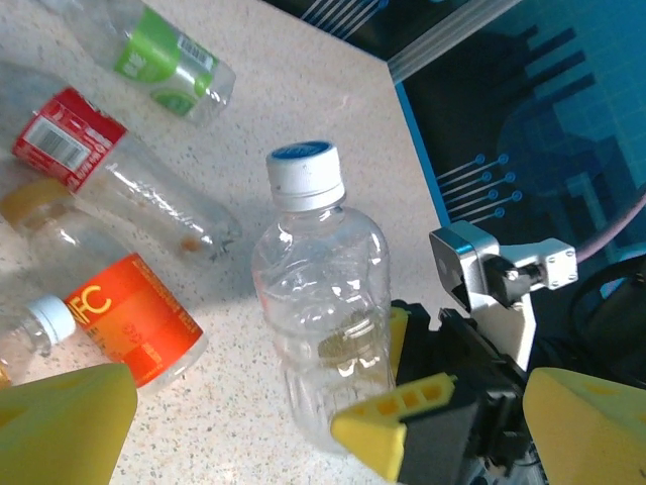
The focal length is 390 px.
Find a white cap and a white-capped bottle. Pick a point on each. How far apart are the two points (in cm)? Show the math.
White cap: pixel (304, 171), depth ≈ 15.2 cm
White-capped bottle: pixel (321, 263), depth ≈ 16.6 cm
Offset across the image ≈ 3.7 cm
Depth offset = 16.6 - 15.2 = 1.4 cm
Straight-line distance = sqrt(offset across the image^2 + depth offset^2) = sqrt(3.7^2 + 1.4^2) = 4.0 cm
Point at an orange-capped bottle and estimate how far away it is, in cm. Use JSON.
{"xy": [115, 297], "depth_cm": 25.3}
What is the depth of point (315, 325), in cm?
17.5
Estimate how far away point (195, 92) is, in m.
0.36
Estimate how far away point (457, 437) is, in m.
0.18
